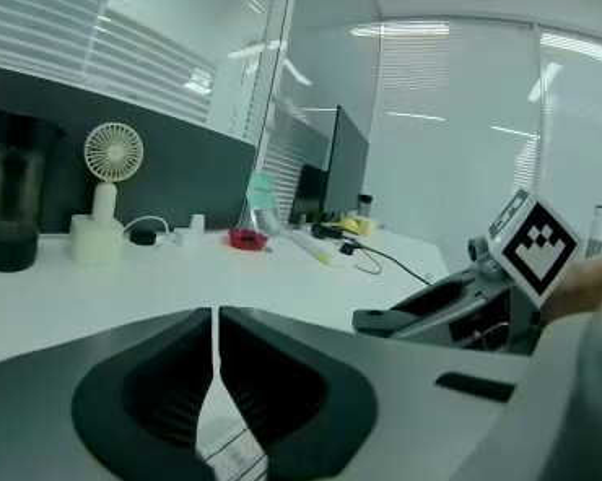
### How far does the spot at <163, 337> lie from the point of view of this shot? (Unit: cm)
7.3

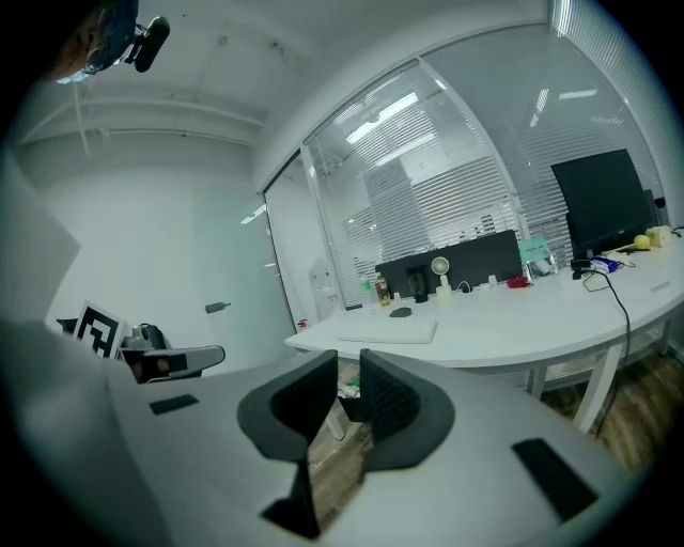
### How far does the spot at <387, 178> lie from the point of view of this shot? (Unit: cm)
95.6

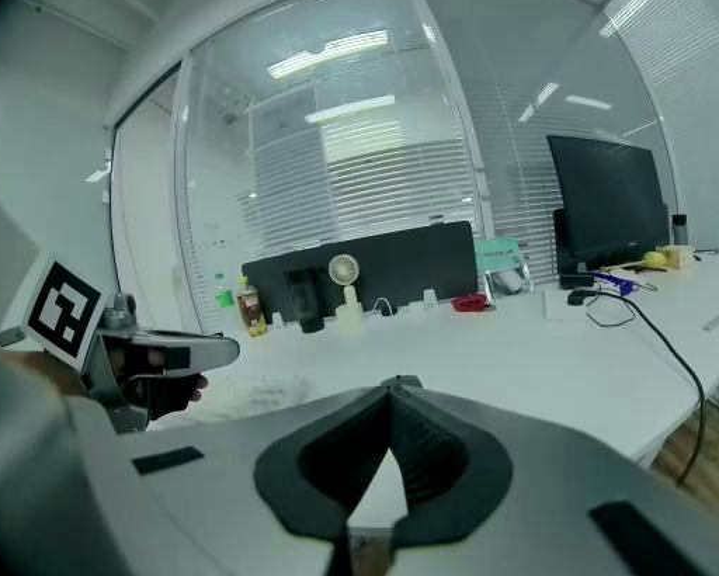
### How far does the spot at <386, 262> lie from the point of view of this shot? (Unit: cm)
64.1

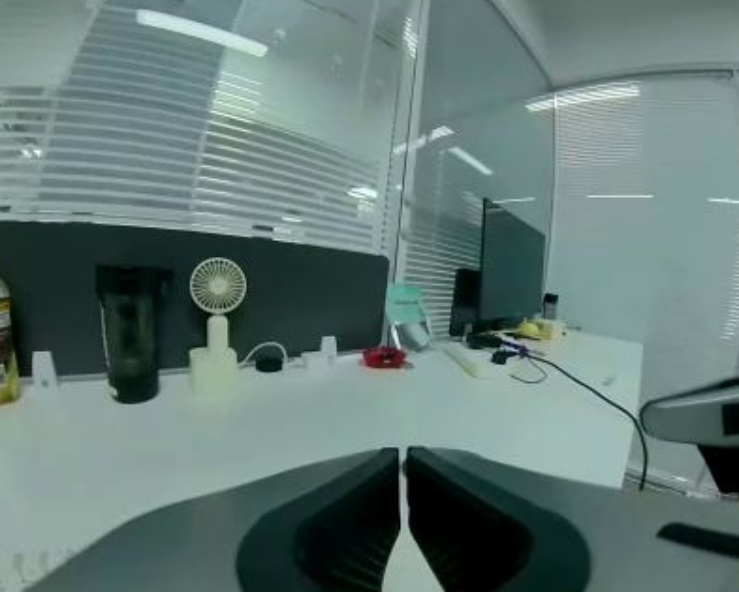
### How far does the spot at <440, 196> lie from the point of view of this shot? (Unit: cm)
87.1

